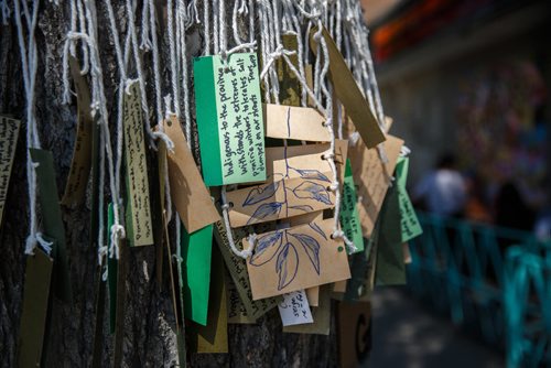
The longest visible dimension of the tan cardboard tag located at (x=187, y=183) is 96 mm.
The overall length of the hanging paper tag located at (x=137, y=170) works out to 133 mm.
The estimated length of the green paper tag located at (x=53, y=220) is 129 mm.
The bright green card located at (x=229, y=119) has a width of 54 mm.
